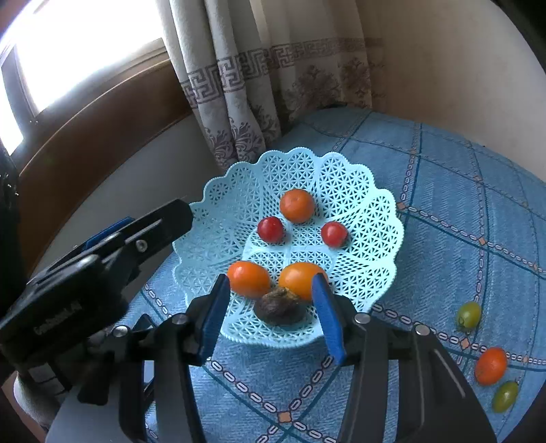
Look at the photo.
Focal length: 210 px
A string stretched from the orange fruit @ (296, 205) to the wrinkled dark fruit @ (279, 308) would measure 12 centimeters.
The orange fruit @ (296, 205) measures 4 centimeters across.
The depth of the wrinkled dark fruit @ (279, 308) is 15 centimeters.
